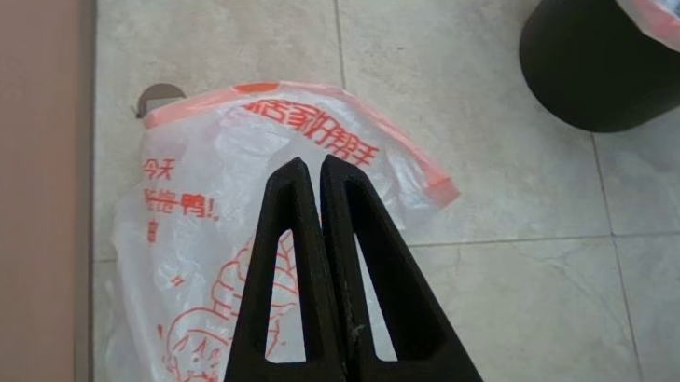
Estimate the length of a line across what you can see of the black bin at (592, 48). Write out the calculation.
True size ≈ 19.0 cm
Opposite edges: (536, 5), (670, 110)
Size in pixels = √((670 - 536)² + (110 - 5)²) = 170 px
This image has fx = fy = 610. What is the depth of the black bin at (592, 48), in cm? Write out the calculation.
Distance = focal length × true size / size in pixels = 610 × 19.0 / 170 = 68.2 cm
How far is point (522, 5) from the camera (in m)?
0.795
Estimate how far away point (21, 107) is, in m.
0.499
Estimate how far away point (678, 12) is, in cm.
49.4
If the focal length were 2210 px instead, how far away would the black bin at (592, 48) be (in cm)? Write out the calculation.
Distance = focal length × true size / size in pixels = 2210 × 19.0 / 170 = 247.0 cm
